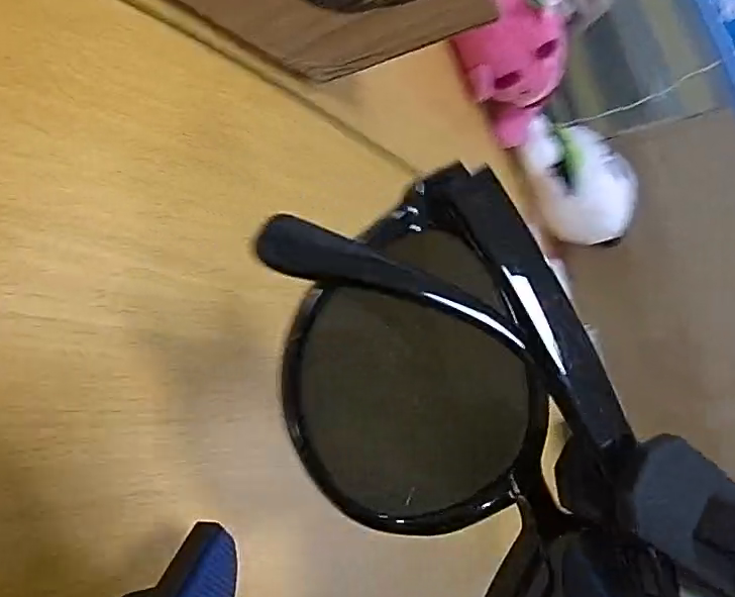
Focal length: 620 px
**Question:** From the camera, how far is the point at (87, 98)?
**Answer:** The point at (87, 98) sits about 14cm away.

**Question:** Give the depth of the point at (483, 220) relative to the camera.
**Answer:** Looks like 11cm.

**Question:** Figure out whether the point at (205, 236) or the point at (595, 514) is nearer the camera.
**Answer:** That would be the point at (595, 514).

**Question:** In this picture, how far from the camera is the point at (653, 454)?
**Answer:** It's roughly 9cm from the lens.

**Question:** Looking at this photo, what's the depth of the point at (18, 199)?
**Answer:** 12cm from the camera.

**Question:** The point at (34, 430) is how far from the camera?
**Answer:** About 11cm.

**Question:** Measure how far the point at (483, 220) and the point at (595, 514) are from each other.
**Answer:** About 6cm apart.

